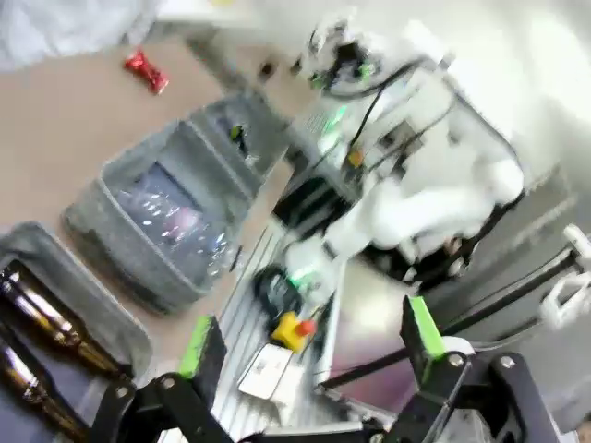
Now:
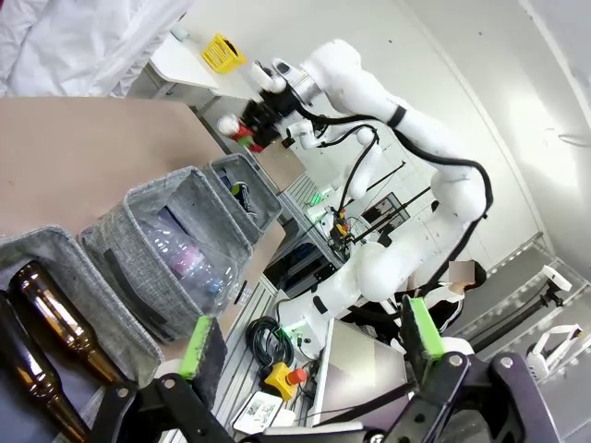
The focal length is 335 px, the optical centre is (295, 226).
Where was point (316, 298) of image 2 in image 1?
[326, 243]
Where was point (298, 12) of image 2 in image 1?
out of view
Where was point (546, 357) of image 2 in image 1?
[560, 306]
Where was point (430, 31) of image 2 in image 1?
out of view
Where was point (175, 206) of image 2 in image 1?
[167, 160]
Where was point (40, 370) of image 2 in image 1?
[32, 375]
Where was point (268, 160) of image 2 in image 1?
[274, 91]
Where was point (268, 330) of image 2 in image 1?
[276, 277]
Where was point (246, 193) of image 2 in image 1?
[246, 134]
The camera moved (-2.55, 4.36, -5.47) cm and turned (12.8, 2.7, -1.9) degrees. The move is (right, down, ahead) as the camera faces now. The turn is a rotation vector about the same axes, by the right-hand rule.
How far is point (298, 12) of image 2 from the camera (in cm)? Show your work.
Match in image 1: out of view, so can't triangulate
Depth by eye ≈ 274.5 cm
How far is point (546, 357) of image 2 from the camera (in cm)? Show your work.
Match in image 1: (560, 306)
Lens distortion: too large to triangulate
Depth by eye ≈ 105.0 cm
